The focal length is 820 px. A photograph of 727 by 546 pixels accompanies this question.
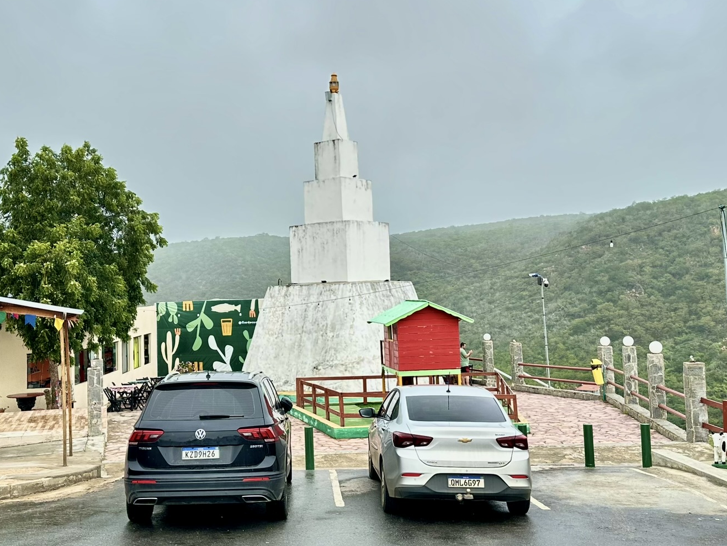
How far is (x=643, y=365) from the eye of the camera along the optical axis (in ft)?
174

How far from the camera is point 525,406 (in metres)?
26.3

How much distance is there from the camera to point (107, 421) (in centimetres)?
2344

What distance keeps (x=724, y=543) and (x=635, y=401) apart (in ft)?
52.6

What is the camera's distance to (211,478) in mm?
8589

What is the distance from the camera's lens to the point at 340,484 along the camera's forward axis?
12.6m

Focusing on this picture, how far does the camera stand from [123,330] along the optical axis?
27.0 metres

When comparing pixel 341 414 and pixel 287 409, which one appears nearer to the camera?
pixel 287 409

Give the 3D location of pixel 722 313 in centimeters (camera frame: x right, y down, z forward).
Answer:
(2505, 276, 6039)

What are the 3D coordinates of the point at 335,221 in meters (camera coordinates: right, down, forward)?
(-1.24, -2.22, 35.12)

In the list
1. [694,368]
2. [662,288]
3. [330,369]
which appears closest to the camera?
[694,368]

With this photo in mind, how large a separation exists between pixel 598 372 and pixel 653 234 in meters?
56.7

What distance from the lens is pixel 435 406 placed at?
33.7 feet

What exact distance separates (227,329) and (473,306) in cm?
4105

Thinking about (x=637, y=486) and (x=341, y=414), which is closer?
(x=637, y=486)

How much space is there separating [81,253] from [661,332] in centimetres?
4664

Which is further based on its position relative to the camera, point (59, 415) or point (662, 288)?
point (662, 288)

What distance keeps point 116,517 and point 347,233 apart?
25.7 metres

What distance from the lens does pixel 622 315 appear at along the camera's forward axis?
64.4 meters

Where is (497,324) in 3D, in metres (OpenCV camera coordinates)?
(11.40, 4.38, 72.34)

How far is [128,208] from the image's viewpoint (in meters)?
28.0

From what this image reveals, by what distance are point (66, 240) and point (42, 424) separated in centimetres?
582

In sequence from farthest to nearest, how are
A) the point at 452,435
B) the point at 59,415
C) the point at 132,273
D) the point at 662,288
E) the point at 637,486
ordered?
1. the point at 662,288
2. the point at 132,273
3. the point at 59,415
4. the point at 637,486
5. the point at 452,435
